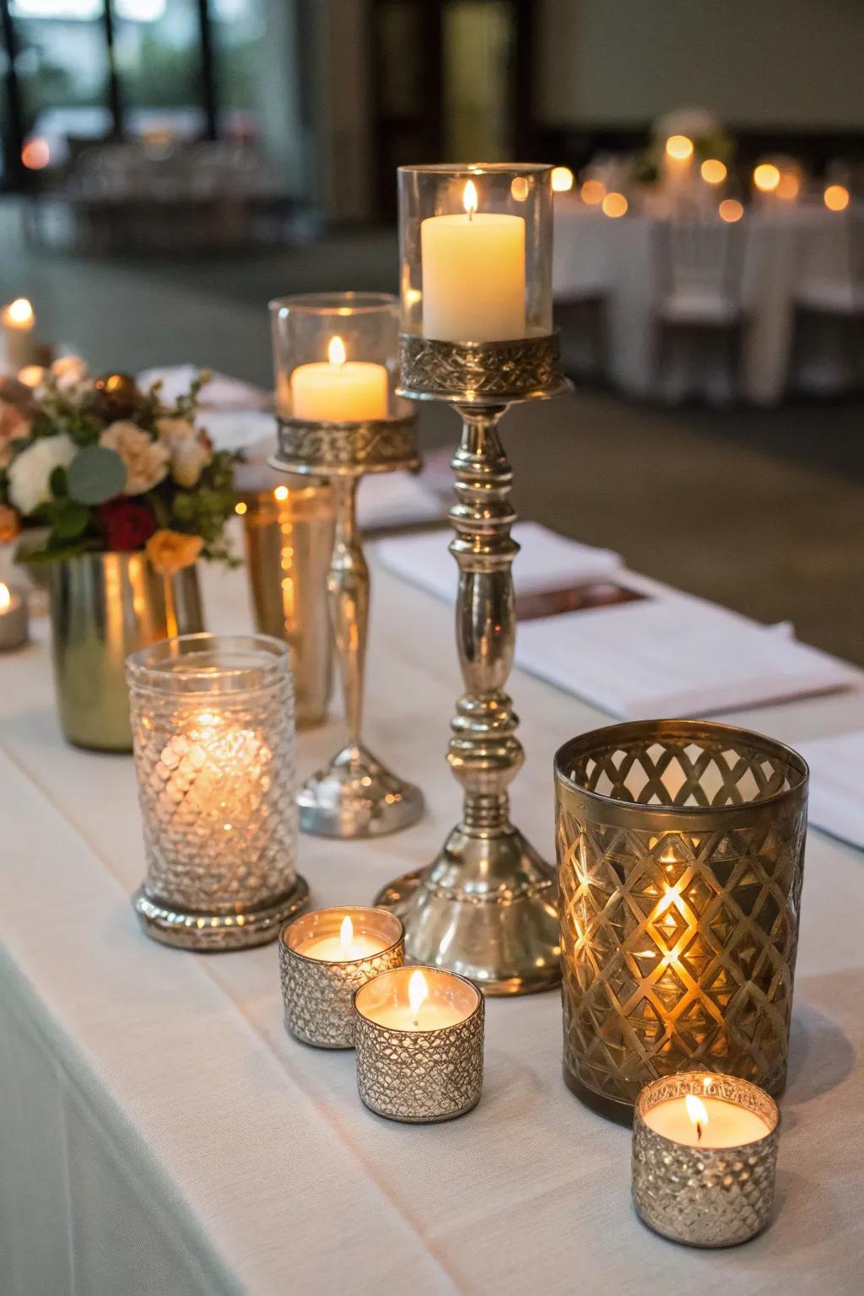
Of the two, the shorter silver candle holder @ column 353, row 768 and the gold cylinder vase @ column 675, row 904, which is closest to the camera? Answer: Should be the gold cylinder vase.
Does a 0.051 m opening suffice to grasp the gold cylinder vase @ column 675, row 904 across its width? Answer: No.
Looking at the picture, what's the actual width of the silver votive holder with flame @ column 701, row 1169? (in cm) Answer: The silver votive holder with flame @ column 701, row 1169: about 6.5 cm.
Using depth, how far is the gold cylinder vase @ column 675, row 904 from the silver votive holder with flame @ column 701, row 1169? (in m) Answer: Roughly 0.127 m in a straight line.
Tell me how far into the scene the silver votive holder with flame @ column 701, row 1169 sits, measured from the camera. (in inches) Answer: Around 41.2 in.
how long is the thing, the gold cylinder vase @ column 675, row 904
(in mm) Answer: Around 195 mm long.
